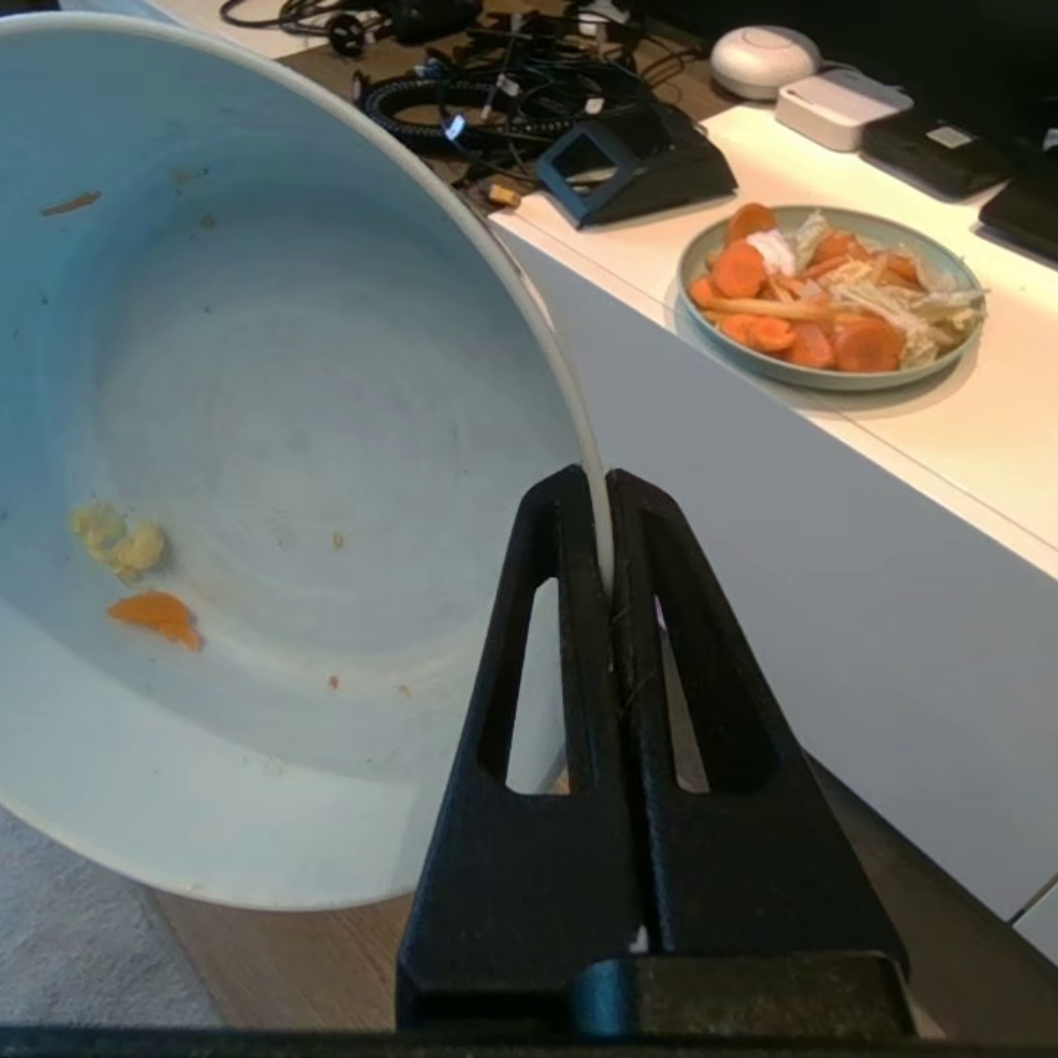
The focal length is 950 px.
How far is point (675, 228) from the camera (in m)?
0.720
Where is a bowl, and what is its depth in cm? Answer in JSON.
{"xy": [875, 229], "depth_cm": 67.0}
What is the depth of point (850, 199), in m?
0.747
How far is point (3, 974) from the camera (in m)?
0.752
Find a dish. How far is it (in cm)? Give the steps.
Position in the image: (835, 303)
Endpoints: (682, 288), (984, 308)
Size in the image = √((984 - 682)² + (308 - 288)²) = 303 px
Real size ≈ 18.9 cm
Depth = focal length · real size / size in the image = 950 · 18.9 / 303 = 59.3 cm
